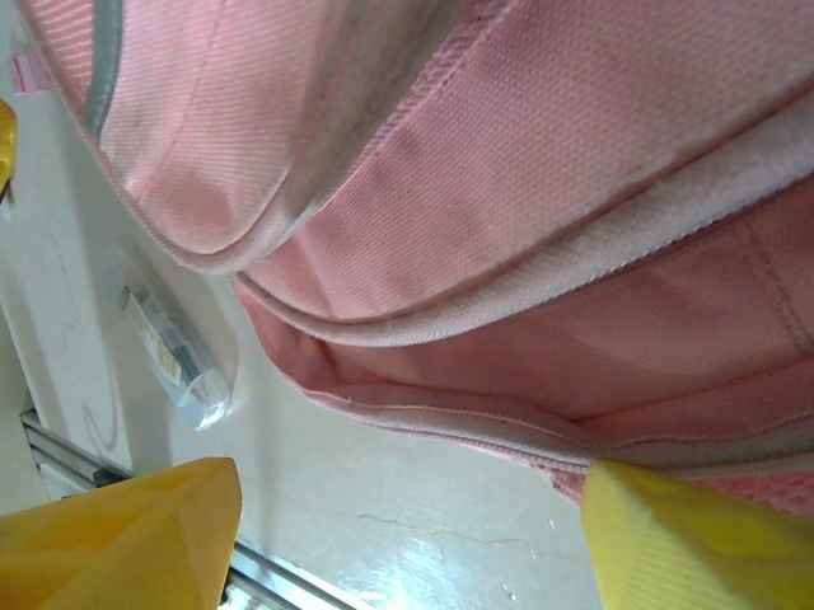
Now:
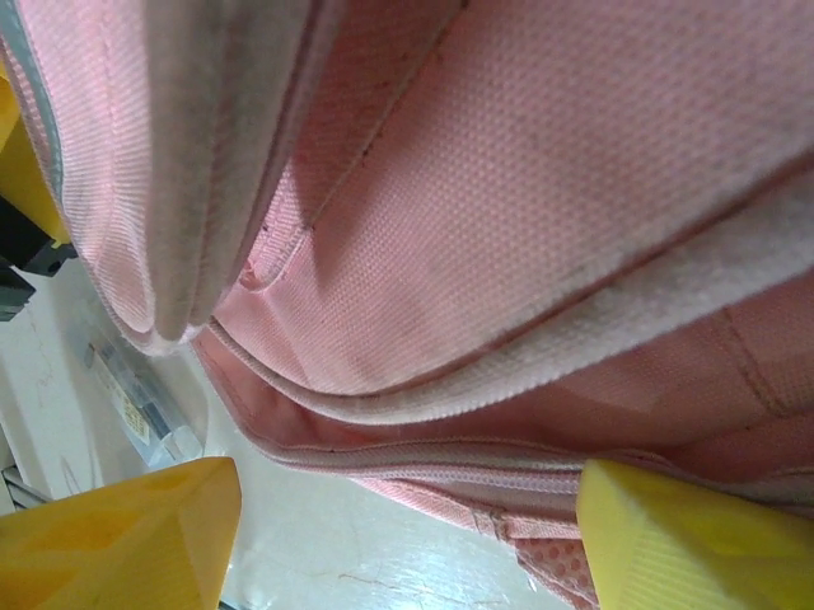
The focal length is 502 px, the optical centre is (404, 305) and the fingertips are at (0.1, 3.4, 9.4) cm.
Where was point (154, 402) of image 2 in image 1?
[186, 344]
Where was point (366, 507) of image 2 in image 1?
[391, 446]
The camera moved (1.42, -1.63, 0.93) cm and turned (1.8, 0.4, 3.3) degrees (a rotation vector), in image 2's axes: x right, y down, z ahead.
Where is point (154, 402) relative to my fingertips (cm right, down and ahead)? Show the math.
Match in image 1: (186, 344)
Lens distortion: small
With the camera's turn undone = (186, 344) rotated by (-1.8, -0.4, -3.3) degrees = (184, 373)
Disparity in x = 184 - 154 = 30 px
Pixels from centre = 184 - 404 = -220 px
Depth = (focal length * move right - pixels from centre * move ahead) / disparity = (502 * 1.42 - (-220) * 0.93) / 30 = (712.84 - (-204.6)) / 30 = 917.44 / 30 = 30.6 cm
Right of the camera: about -15.4 cm
Down from the camera: about 6.0 cm
From the fingertips = (right, down, depth) - fingertips = (-15.4, 6.0, 30.6) - (0.1, 3.4, 9.4) = (-15.5, 2.6, 21.2) cm
Between the fingers? no
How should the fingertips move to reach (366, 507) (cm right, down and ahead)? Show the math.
Match in image 1: (391, 446)
Lens distortion: small
With the camera's turn undone = (391, 446) rotated by (-1.8, -0.4, -3.3) degrees = (396, 464)
Disparity in y = 464 - 507 = -43 px
Pixels from centre = 464 - 305 = 159 px
Depth = (focal length * move down - pixels from centre * move ahead) / disparity = (502 * (-1.63) - 159 * 0.93) / (-43) = (-818.26 - 147.87) / (-43) = -966.13 / (-43) = 22.5 cm
Right of the camera = (x - centre x) * depth / focal length = (366 - 404) * 22.5 / 502 = -1.7 cm
Down from the camera = (y - centre y) * depth / focal length = (507 - 305) * 22.5 / 502 = 9.1 cm
From the fingertips = (right, down, depth) - fingertips = (-1.7, 9.1, 22.5) - (0.1, 3.4, 9.4) = (-1.8, 5.7, 13.1) cm
Between the fingers? no
